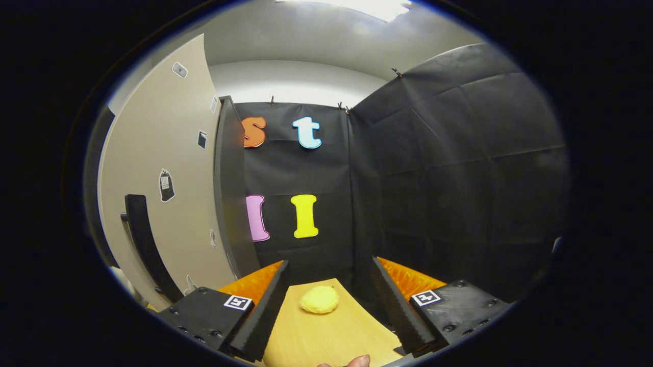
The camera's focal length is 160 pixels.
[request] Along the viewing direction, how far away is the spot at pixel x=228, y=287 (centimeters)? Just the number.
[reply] 7.2
